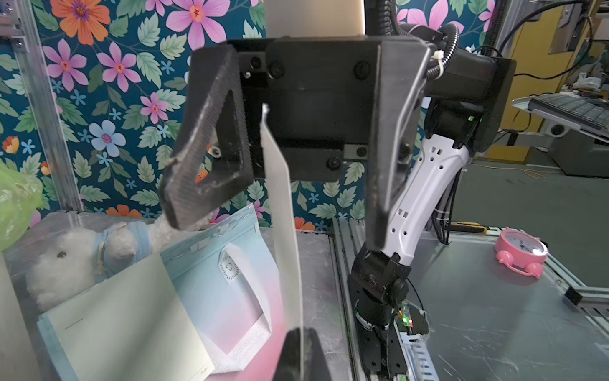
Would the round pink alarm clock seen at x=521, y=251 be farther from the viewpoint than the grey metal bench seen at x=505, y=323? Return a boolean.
True
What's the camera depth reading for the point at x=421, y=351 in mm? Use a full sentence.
In camera coordinates, the point at x=421, y=351 has a depth of 491 mm.
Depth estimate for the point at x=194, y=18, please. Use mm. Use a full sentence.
The point at x=194, y=18 lies at roughly 604 mm from the camera.
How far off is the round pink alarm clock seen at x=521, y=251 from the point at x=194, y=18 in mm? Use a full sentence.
Measured point to point, the point at x=194, y=18 and the round pink alarm clock seen at x=521, y=251 are 920 mm apart.
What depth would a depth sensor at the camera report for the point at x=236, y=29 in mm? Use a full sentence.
From the look of it, the point at x=236, y=29 is 613 mm from the camera.
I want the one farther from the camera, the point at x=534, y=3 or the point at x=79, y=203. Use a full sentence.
For the point at x=534, y=3 versus the point at x=79, y=203, the deeper object is the point at x=79, y=203.
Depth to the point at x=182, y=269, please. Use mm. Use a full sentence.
The point at x=182, y=269 lies at roughly 306 mm from the camera.
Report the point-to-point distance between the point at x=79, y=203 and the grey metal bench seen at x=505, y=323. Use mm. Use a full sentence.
A string stretched from the point at x=79, y=203 to the grey metal bench seen at x=505, y=323 would measure 1082 mm.
